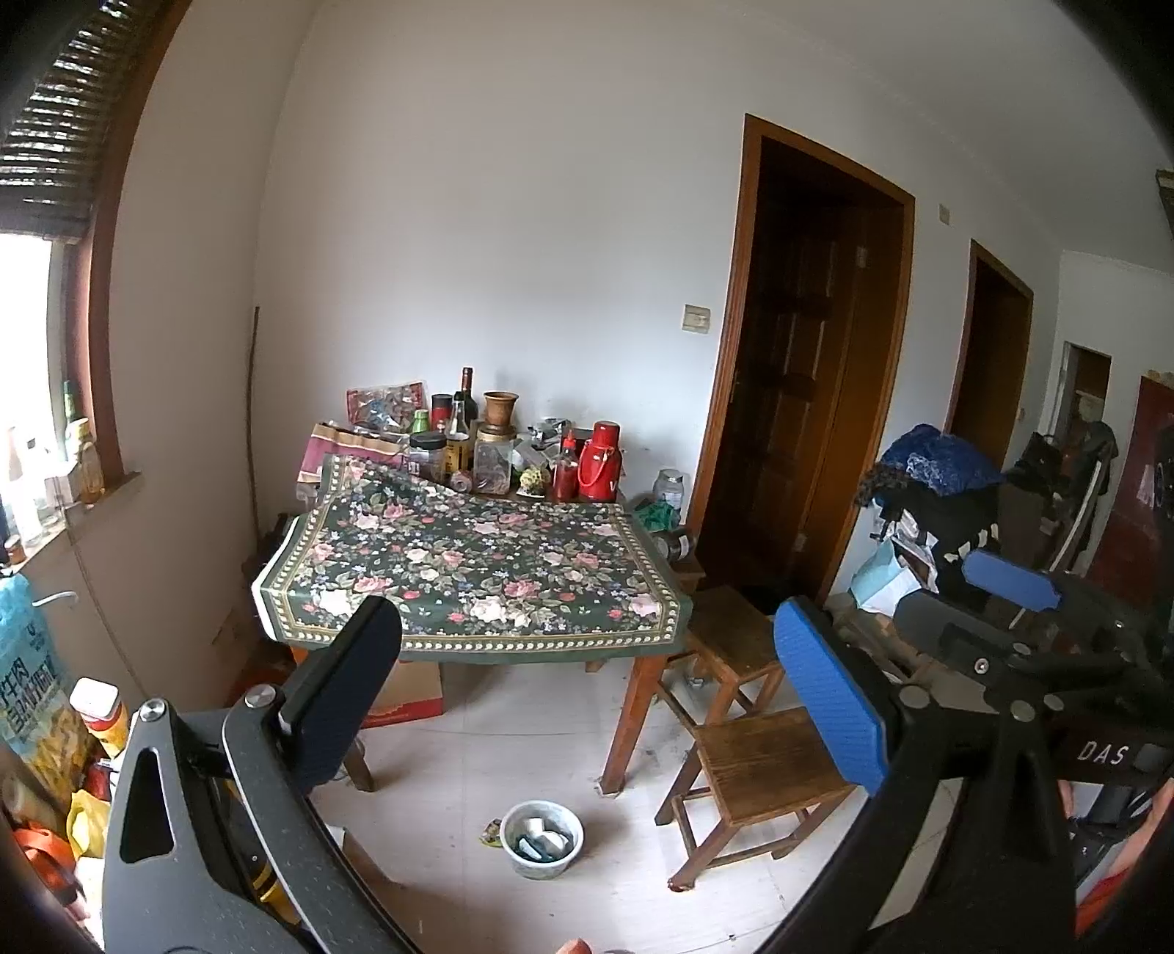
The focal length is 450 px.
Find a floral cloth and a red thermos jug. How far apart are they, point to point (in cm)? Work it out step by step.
Floral cloth: at (486, 577), depth ≈ 75.9 cm
Red thermos jug: at (601, 459), depth ≈ 107.4 cm
Difference across the image ≈ 30.0 cm
Depth difference = 107.4 − 75.9 = 31.5 cm
Straight-line distance = √(difference across the image² + depth difference²) = √(30.0² + 31.5²) = 43.5 cm
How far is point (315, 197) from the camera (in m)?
0.991
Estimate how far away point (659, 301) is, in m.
1.308
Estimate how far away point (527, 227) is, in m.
1.164
